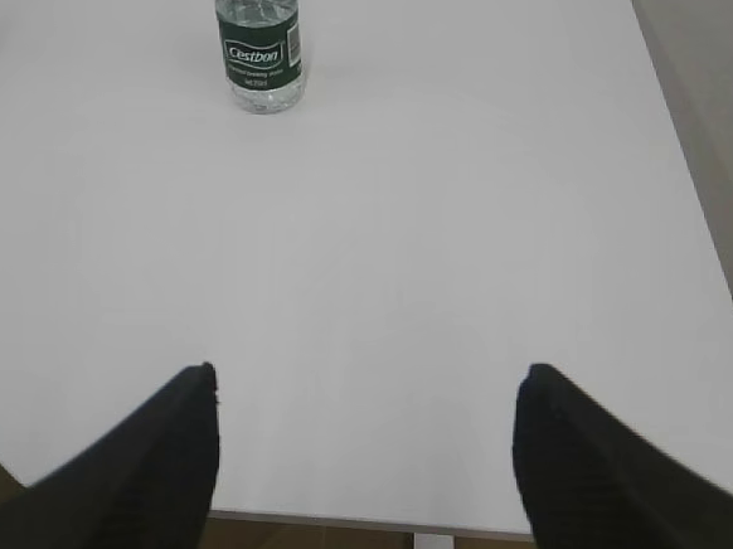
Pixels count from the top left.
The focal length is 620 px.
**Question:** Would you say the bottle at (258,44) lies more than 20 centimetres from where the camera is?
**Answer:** Yep

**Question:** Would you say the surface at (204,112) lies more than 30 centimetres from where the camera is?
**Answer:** Yep

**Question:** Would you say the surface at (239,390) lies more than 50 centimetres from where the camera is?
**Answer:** Nope

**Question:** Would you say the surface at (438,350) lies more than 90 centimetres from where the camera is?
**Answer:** Nope

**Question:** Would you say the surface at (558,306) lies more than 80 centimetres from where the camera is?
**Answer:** Nope

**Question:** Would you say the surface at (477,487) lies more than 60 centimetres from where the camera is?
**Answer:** Nope

